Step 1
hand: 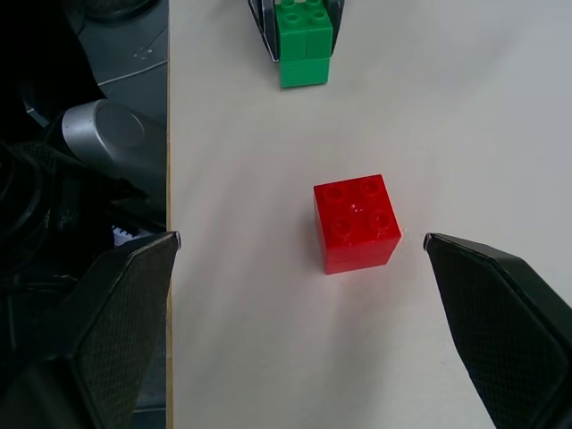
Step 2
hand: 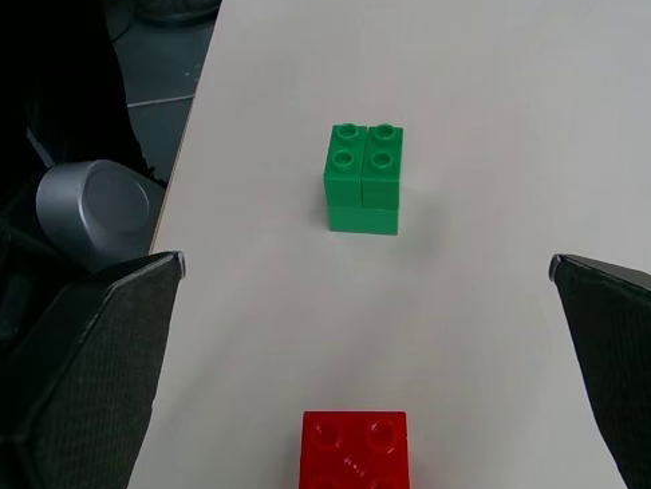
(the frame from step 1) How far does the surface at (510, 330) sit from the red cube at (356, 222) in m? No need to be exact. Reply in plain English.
The distance of the red cube at (356, 222) from the surface at (510, 330) is about 0.08 m.
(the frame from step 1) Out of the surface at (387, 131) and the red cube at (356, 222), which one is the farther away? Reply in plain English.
Of the surface at (387, 131) and the red cube at (356, 222), the one with the larger depth is the surface at (387, 131).
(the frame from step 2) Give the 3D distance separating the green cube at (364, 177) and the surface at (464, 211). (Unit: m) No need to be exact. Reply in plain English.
In the real scene, the green cube at (364, 177) and the surface at (464, 211) are separated by 0.06 m, point to point.
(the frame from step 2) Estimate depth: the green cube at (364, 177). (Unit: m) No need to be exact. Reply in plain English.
Along the camera's viewing axis, the green cube at (364, 177) is 0.21 m out.
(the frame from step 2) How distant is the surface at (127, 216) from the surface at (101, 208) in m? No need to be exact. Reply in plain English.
The surface at (127, 216) lies at a distance from the surface at (101, 208) of about 0.02 m.
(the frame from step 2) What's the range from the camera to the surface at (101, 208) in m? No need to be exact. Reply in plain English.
Along the camera's viewing axis, the surface at (101, 208) is 0.40 m out.
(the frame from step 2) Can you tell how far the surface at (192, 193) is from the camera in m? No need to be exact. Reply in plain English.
Relative to the camera, the surface at (192, 193) sits at a depth of 0.26 m.
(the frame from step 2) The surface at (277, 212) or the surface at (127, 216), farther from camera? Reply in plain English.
For the surface at (277, 212) versus the surface at (127, 216), the deeper object is the surface at (127, 216).
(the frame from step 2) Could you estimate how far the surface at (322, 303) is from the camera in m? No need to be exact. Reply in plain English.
The surface at (322, 303) appears at a camera distance of 0.22 m.
